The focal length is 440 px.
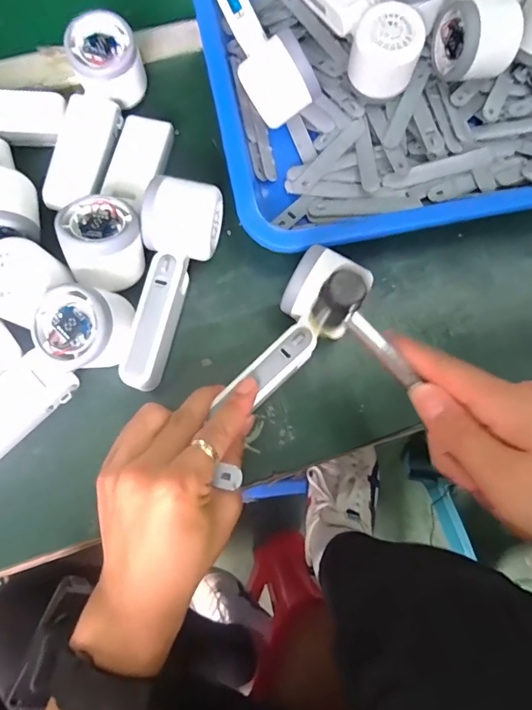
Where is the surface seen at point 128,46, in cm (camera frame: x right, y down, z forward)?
(-11.7, -26.2, 37.0)

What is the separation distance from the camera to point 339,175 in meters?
0.386

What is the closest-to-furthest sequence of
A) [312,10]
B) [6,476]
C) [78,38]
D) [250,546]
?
[6,476]
[78,38]
[312,10]
[250,546]

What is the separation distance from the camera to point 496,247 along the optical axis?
0.389 meters

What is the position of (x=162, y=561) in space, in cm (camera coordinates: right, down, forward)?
(-5.8, 11.5, 24.7)

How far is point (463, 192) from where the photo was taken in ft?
1.234

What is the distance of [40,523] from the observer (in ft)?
1.087

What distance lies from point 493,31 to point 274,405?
15.01 inches

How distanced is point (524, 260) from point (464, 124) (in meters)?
0.135

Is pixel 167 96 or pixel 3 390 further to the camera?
pixel 167 96

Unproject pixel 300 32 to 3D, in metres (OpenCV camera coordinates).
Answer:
(0.033, -0.309, 0.419)

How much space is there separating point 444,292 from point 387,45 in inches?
8.12

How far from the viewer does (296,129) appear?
404 millimetres

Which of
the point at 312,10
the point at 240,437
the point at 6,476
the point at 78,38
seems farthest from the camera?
the point at 312,10

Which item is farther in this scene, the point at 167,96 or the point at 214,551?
the point at 167,96

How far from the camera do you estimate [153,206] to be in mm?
322

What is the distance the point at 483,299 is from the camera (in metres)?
0.375

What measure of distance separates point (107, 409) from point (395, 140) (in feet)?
1.107

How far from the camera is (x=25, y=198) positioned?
1.135 ft

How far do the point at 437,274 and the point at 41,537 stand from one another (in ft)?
1.255

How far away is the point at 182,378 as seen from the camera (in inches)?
13.75

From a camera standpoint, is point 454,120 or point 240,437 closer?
point 240,437

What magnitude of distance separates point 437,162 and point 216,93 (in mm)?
200
